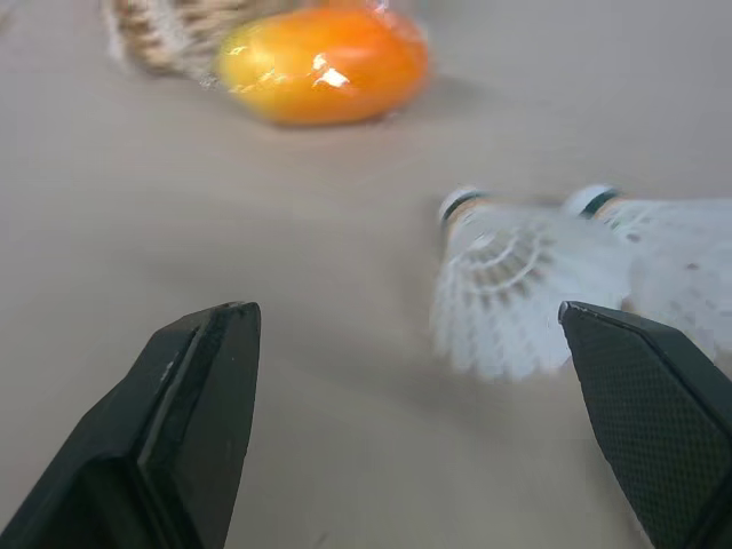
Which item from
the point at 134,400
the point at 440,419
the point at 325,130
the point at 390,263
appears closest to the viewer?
the point at 134,400

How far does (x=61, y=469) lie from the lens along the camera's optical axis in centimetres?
5.4

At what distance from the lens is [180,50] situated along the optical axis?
292 millimetres

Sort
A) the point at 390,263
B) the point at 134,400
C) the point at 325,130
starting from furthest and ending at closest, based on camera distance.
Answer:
the point at 325,130
the point at 390,263
the point at 134,400

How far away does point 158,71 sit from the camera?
0.31 meters

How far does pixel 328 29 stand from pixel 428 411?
0.656 feet

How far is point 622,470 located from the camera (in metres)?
0.08

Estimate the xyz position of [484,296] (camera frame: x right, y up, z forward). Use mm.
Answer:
(41, -7, 157)

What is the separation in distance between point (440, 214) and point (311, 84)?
0.345 feet

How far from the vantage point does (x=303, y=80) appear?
9.14 inches

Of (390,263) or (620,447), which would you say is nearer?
(620,447)

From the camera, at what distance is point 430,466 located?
0.11m

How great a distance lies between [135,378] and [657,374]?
7.8cm

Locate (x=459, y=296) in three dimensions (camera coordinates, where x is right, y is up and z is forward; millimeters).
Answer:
(32, -7, 158)

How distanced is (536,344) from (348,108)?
6.36 inches

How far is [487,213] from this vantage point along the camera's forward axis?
172 millimetres

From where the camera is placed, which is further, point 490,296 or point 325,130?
point 325,130

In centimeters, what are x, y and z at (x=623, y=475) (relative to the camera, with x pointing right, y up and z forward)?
(4.4, -3.5, 7.7)

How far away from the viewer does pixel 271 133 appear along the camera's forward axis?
0.785 ft

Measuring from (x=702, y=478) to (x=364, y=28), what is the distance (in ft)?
0.78

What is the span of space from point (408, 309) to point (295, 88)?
0.475 ft

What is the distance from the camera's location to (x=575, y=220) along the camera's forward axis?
0.17 metres

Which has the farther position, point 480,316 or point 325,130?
point 325,130
